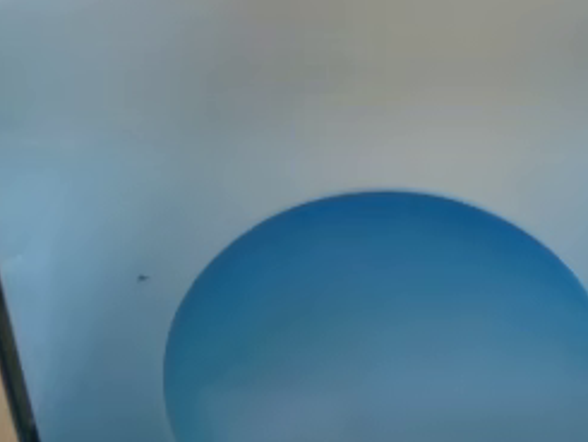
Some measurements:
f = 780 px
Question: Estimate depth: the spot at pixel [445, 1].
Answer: 6 cm or so.

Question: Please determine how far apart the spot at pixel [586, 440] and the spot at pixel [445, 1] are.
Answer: It comes to 5 cm.

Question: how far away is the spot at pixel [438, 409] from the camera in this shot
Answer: Maybe 8 cm.

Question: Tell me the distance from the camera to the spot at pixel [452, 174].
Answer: It's roughly 7 cm from the lens.

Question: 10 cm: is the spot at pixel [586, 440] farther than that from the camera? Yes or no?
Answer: No

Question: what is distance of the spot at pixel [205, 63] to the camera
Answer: 7 cm.

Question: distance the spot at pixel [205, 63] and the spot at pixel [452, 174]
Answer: Straight line: 2 cm.

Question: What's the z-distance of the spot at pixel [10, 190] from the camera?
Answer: I'd say 8 cm.

